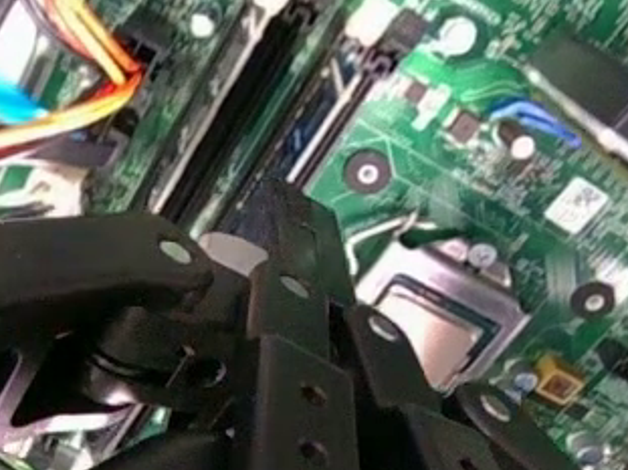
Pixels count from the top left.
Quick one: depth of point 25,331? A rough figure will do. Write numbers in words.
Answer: Four inches.
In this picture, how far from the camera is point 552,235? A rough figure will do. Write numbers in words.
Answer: Nine inches.
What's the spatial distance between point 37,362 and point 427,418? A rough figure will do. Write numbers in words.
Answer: Two inches.
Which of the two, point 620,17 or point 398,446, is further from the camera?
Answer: Point 620,17.
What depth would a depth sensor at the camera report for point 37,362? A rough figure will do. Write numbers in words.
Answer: Four inches.
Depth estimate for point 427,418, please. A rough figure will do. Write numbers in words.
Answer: Four inches.
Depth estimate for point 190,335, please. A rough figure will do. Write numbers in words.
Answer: Four inches.
